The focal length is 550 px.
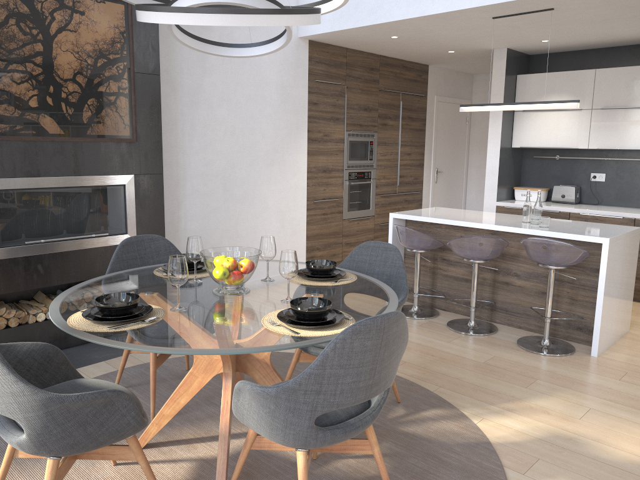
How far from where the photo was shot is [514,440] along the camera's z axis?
2774 mm

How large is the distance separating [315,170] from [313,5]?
3.34 m

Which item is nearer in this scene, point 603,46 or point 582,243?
point 582,243

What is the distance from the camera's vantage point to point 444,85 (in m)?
7.58

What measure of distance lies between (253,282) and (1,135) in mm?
1976

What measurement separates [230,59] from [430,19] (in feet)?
5.82

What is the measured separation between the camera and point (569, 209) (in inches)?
223

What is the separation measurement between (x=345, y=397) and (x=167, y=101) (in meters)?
3.47

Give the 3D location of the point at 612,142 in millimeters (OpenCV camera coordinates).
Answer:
(2943, -977, 5570)

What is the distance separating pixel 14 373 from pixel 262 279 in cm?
127

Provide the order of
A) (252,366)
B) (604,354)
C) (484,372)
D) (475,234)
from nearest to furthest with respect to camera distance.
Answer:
(252,366)
(484,372)
(604,354)
(475,234)

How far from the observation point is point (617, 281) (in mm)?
4045

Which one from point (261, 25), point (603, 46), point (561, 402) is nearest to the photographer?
point (261, 25)

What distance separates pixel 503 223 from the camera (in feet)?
14.5

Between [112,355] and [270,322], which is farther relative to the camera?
[112,355]

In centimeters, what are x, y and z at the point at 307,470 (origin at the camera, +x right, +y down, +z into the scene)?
(-4, 81, 194)

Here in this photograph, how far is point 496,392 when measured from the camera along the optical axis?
131 inches

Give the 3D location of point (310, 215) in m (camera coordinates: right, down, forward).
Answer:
(-0.10, -0.26, 5.99)

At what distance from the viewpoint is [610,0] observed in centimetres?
399

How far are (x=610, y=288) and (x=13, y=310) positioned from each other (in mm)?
4091

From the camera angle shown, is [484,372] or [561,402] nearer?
[561,402]

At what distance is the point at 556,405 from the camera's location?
3161 mm

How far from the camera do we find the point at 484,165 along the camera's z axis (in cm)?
816
